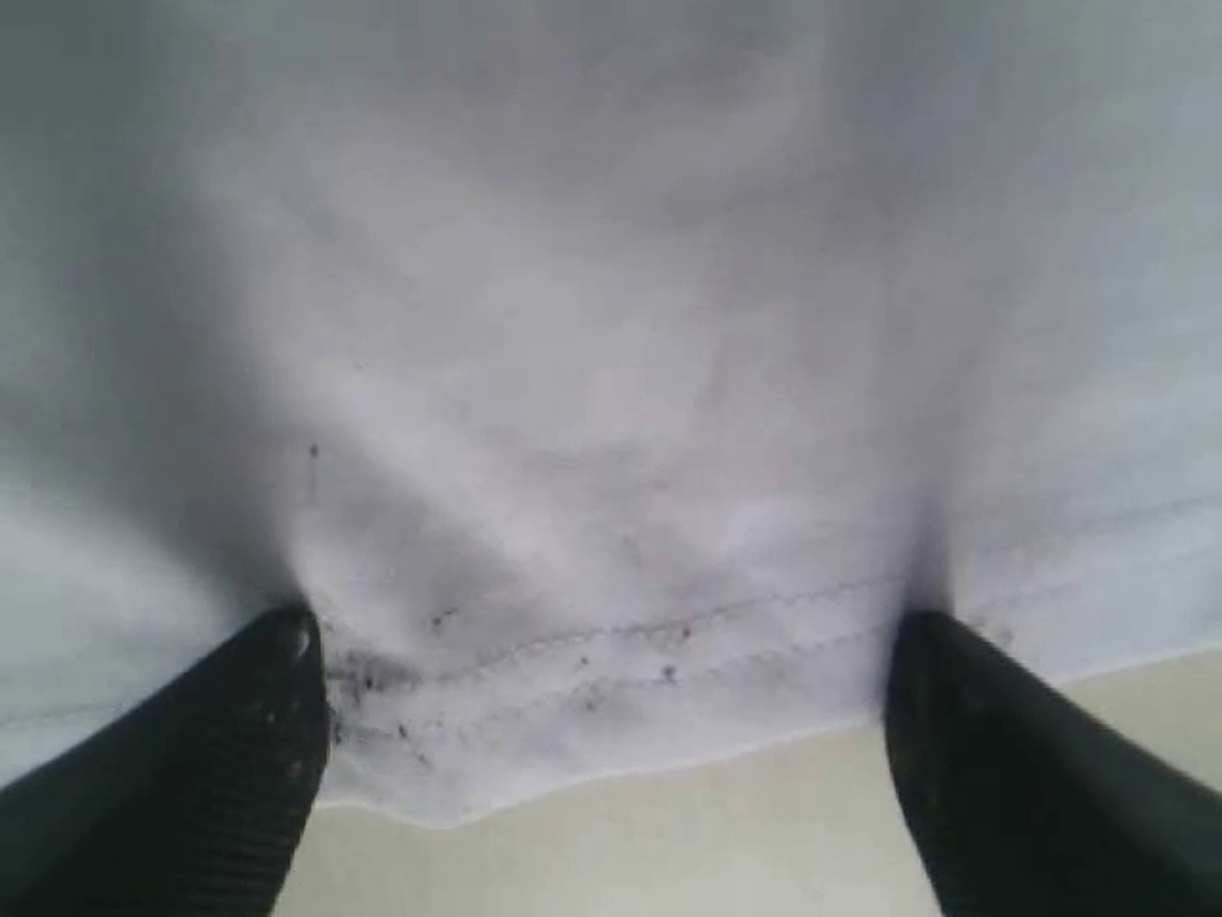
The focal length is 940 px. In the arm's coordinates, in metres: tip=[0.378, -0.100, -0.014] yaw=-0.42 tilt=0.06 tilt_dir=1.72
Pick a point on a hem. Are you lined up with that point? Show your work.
Hem: pixel (640, 658)
Where the gripper would land: (604, 669)
Gap right in the image ≈ 0.005 m
Gap up in the image ≈ 0.002 m
Image right, in the arm's axes = (cos(yaw), sin(yaw)) = (cos(-0.42), sin(-0.42)) = (0.913, -0.408)
Image up, in the arm's axes = (-sin(yaw), cos(yaw)) = (0.408, 0.913)
Move = gap right × image right + gap up × image up = 0.005 × (0.913, -0.408) + 0.002 × (0.408, 0.913) = (0.005, 0.000) m
Goal = tip + move = (0.378, -0.100) + (0.005, 0.000) = (0.383, -0.100) m
Distance to move = √(0.005² + 0.000²) = 0.005 m
Lined up (within 0.02 m)? 0.005 < 0.02, so yes
